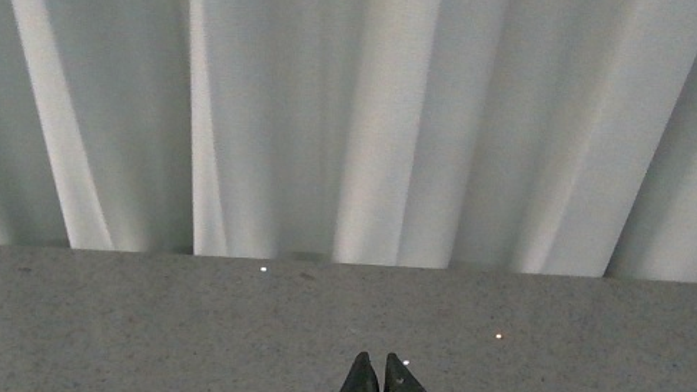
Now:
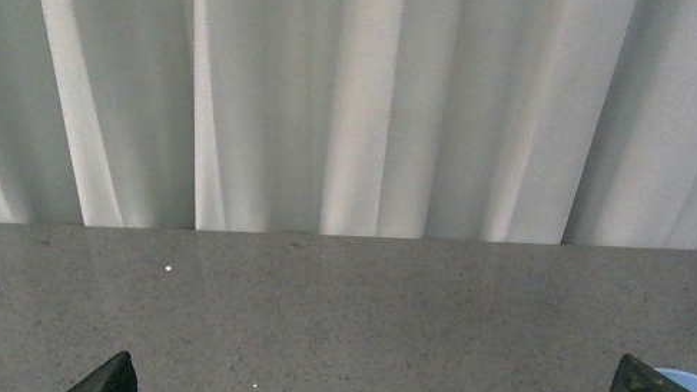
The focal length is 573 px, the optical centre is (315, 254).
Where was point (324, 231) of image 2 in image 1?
[337, 258]
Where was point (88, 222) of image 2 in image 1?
[74, 245]
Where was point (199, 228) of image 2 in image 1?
[198, 253]
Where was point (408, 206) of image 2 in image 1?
[433, 234]
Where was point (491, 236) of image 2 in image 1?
[526, 267]
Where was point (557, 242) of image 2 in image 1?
[599, 275]
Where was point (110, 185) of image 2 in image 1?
[98, 206]
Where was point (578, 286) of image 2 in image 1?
[626, 333]
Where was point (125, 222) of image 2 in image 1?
[115, 246]
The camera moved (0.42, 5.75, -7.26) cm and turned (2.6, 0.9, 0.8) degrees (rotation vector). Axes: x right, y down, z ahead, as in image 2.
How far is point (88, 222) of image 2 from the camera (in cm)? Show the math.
Same point in image 1: (74, 245)
Lens distortion: small
With the camera's turn undone = (74, 245) rotated by (-2.6, -0.9, -0.8) degrees = (63, 274)
Parallax in y = 274 - 222 = 52 px
Pixels from centre = 274 - 254 = 20 px
Depth = (focal length · move down - pixels from centre · move ahead) / parallax = (573 · 5.75 - 20 · (-7.26)) / 52 = (3294.75 - (-145.2)) / 52 = 3439.95 / 52 = 66.2 cm
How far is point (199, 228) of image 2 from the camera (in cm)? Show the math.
Same point in image 1: (198, 253)
Lens distortion: small
With the camera's turn undone = (198, 253) rotated by (-2.6, -0.9, -0.8) degrees = (189, 281)
Parallax in y = 281 - 228 = 53 px
Pixels from centre = 281 - 254 = 27 px
Depth = (focal length · move down - pixels from centre · move ahead) / parallax = (573 · 5.75 - 27 · (-7.26)) / 53 = (3294.75 - (-196.02)) / 53 = 3490.77 / 53 = 65.9 cm
